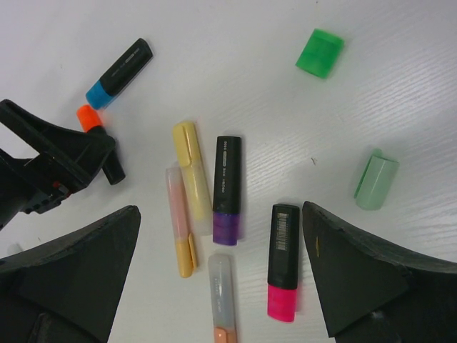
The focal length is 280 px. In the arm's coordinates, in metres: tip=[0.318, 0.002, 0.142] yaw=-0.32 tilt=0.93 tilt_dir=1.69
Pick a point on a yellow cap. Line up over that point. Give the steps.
Yellow cap: pixel (184, 133)
Going straight down, the gripper lands at: (290, 187)
Offset right in the image: about -0.101 m
Offset up in the image: about 0.051 m
Image right, in the arm's axes = (cos(yaw), sin(yaw)) = (cos(-0.32), sin(-0.32)) = (0.949, -0.315)
Image up, in the arm's axes = (-sin(yaw), cos(yaw)) = (0.315, 0.949)
Move = offset right * image right + offset up * image up = -0.101 * (0.949, -0.315) + 0.051 * (0.315, 0.949) = (-0.080, 0.080) m
Target = tip + move = (0.318, 0.002) + (-0.080, 0.080) = (0.238, 0.082) m
Distance to move = sqrt((-0.080)^2 + 0.080^2) = 0.113 m
Lined up before the move (within 0.02 m)? 0.113 >= 0.02, so no
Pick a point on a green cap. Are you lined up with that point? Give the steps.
Green cap: pixel (323, 49)
Going straight down, the gripper lands at: (290, 187)
Offset right in the image: about 0.031 m
Offset up in the image: about 0.107 m
Image right, in the arm's axes = (cos(yaw), sin(yaw)) = (cos(-0.32), sin(-0.32)) = (0.949, -0.315)
Image up, in the arm's axes = (-sin(yaw), cos(yaw)) = (0.315, 0.949)
Move = offset right * image right + offset up * image up = 0.031 * (0.949, -0.315) + 0.107 * (0.315, 0.949) = (0.063, 0.092) m
Target = tip + move = (0.318, 0.002) + (0.063, 0.092) = (0.381, 0.094) m
Distance to move = sqrt(0.063^2 + 0.092^2) = 0.112 m
Lined up (within 0.02 m)? 0.112 >= 0.02, so no
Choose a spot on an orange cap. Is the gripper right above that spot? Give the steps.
Orange cap: pixel (89, 119)
Going straight down, the gripper lands at: (290, 187)
Offset right in the image: about -0.247 m
Offset up in the image: about 0.076 m
Image right, in the arm's axes = (cos(yaw), sin(yaw)) = (cos(-0.32), sin(-0.32)) = (0.949, -0.315)
Image up, in the arm's axes = (-sin(yaw), cos(yaw)) = (0.315, 0.949)
Move = offset right * image right + offset up * image up = -0.247 * (0.949, -0.315) + 0.076 * (0.315, 0.949) = (-0.210, 0.150) m
Target = tip + move = (0.318, 0.002) + (-0.210, 0.150) = (0.108, 0.152) m
Distance to move = sqrt((-0.210)^2 + 0.150^2) = 0.258 m
Lined up (within 0.02 m)? 0.258 >= 0.02, so no
